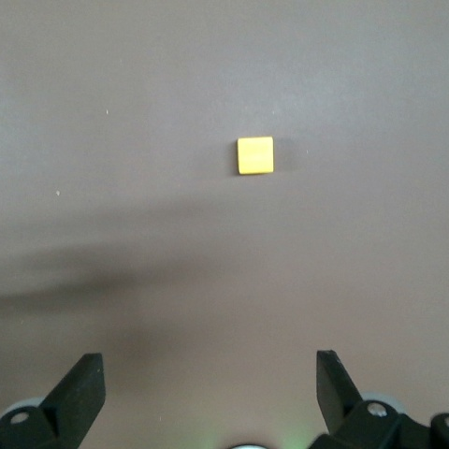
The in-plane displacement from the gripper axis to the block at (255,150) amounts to 5 centimetres to the right and 13 centimetres up.
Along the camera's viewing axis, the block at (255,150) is 52 centimetres out.
